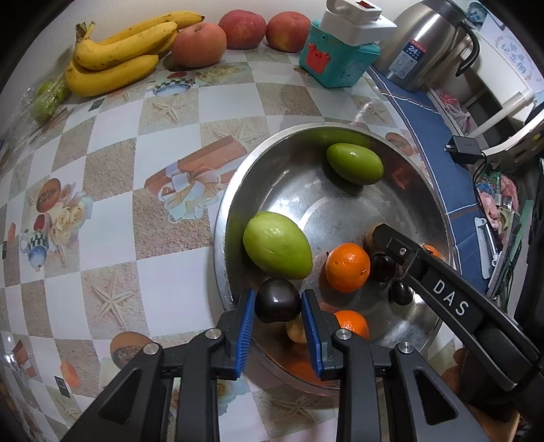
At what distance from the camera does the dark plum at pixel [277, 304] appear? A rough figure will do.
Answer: 4 inches
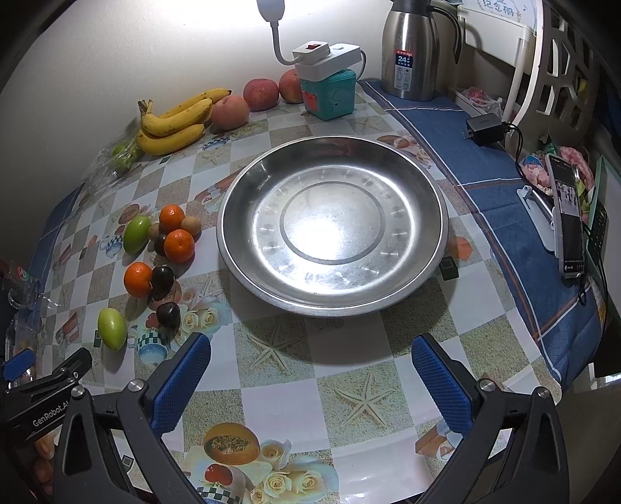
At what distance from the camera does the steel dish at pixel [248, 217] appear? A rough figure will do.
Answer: 10 inches
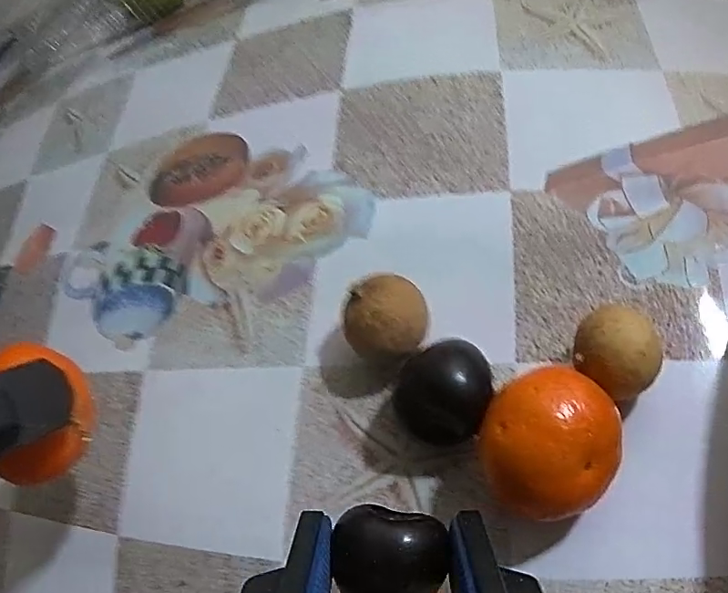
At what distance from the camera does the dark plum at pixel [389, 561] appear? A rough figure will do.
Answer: 4 inches
